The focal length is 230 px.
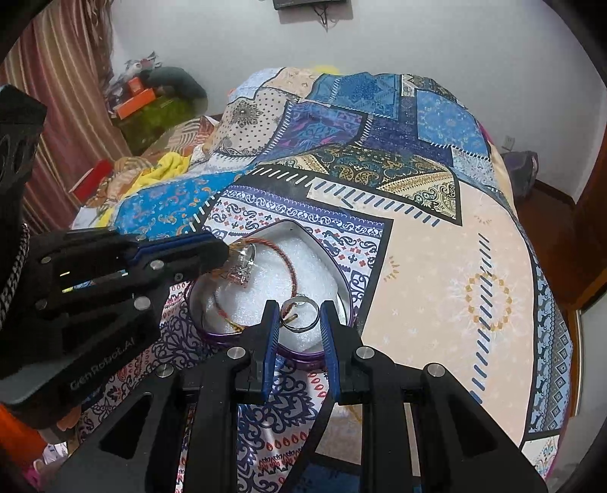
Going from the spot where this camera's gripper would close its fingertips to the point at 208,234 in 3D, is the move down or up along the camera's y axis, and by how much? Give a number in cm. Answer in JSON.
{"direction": "up", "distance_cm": 4.7}

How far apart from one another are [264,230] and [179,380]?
0.119 m

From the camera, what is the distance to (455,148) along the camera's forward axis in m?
0.400

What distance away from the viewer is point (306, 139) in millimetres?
437

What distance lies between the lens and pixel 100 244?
0.312 ft

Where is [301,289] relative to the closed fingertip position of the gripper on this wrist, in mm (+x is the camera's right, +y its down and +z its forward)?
(3, -12, 18)

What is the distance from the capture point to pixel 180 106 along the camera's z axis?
4.322 feet

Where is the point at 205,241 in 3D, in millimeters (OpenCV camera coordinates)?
(-51, -5, 126)

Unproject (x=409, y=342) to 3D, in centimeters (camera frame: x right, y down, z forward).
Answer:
(7.8, 6.3, 13.8)

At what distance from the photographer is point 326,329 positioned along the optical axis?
0.099 m

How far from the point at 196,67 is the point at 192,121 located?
30.05 inches

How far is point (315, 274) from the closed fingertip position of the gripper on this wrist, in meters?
0.033

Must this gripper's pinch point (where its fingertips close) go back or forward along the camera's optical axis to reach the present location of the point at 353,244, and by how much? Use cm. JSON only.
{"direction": "forward", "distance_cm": 6.1}

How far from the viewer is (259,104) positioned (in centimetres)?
52.8

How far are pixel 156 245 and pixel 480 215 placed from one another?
29.1 centimetres

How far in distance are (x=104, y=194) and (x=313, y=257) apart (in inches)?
39.15

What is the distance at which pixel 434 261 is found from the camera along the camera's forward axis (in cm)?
17.2

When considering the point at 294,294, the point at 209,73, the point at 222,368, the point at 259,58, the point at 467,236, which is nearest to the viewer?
the point at 222,368

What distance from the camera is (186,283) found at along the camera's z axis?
0.189m

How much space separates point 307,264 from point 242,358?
91mm

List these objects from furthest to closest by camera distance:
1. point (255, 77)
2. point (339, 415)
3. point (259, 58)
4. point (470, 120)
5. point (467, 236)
1. point (259, 58)
2. point (255, 77)
3. point (470, 120)
4. point (467, 236)
5. point (339, 415)

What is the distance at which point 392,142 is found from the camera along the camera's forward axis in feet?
1.443

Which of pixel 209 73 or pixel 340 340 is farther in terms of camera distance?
pixel 209 73

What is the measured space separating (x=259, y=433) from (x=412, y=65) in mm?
1493

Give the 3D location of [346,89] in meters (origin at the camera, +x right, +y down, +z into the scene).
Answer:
(0.144, -0.462, 0.545)

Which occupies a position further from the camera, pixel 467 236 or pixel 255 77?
pixel 255 77
